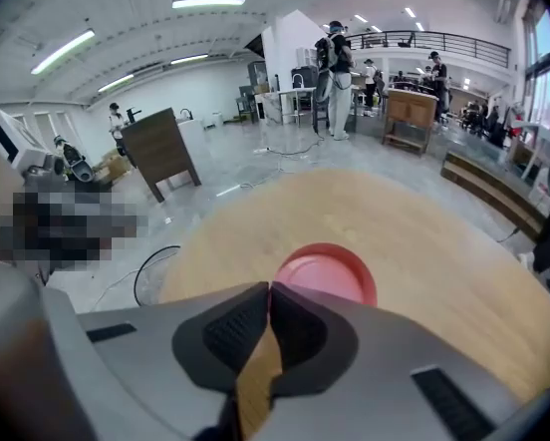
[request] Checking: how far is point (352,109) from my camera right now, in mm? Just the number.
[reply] 2008
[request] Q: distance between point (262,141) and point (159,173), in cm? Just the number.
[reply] 164.9
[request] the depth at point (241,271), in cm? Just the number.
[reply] 19.0
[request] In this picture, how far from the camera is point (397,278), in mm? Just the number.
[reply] 150
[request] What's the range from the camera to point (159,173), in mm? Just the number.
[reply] 1081
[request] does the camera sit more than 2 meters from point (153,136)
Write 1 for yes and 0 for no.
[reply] 0
